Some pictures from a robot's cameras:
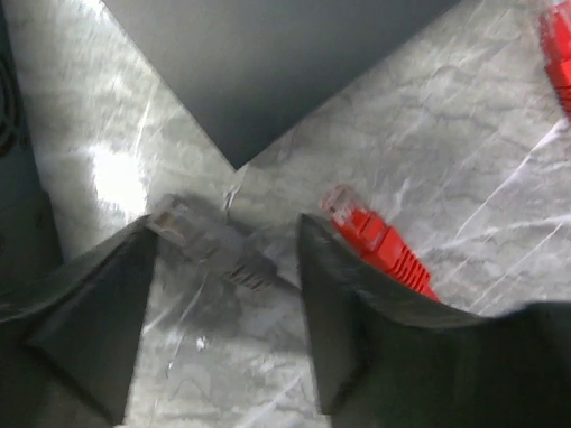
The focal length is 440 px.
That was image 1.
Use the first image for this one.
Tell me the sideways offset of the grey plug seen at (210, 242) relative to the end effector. 0.4 cm left
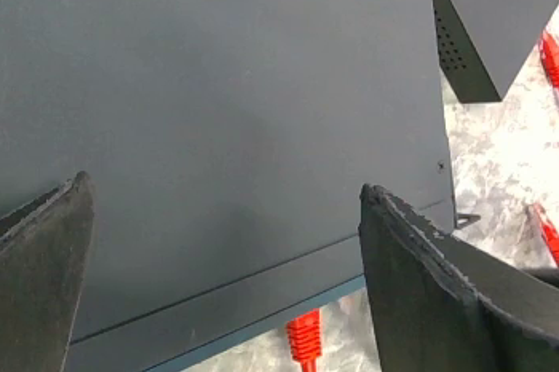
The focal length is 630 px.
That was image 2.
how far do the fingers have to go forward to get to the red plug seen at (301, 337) 0.8 cm
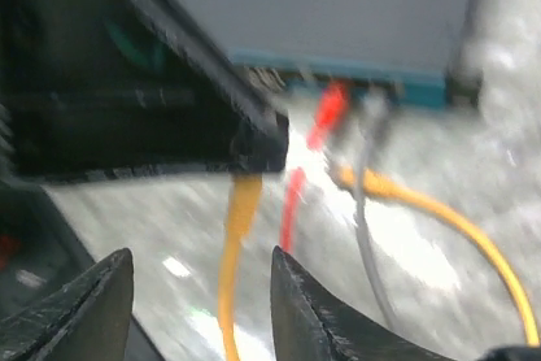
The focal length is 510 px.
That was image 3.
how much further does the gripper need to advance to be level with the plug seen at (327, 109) 18.9 cm
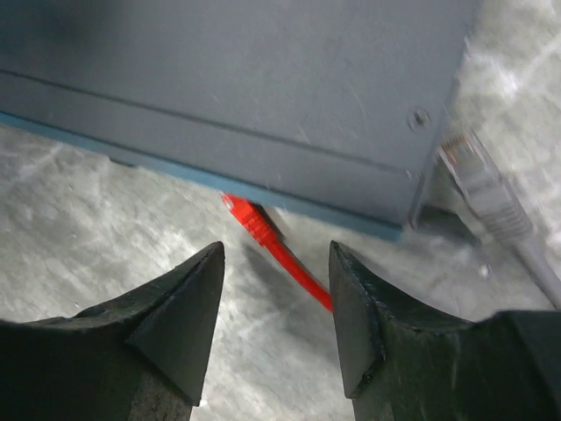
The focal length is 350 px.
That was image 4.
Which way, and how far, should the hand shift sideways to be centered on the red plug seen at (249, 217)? 1.1 cm left
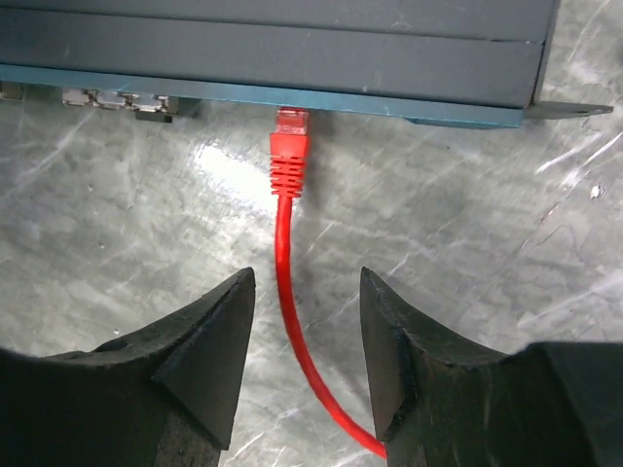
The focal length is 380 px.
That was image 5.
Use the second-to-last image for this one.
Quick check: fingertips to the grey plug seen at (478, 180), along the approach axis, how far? 1.0 cm
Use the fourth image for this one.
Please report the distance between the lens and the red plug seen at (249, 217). 15.2 cm
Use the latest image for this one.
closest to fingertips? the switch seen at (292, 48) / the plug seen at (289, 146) the plug
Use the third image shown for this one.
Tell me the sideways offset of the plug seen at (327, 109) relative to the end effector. 7.9 cm right
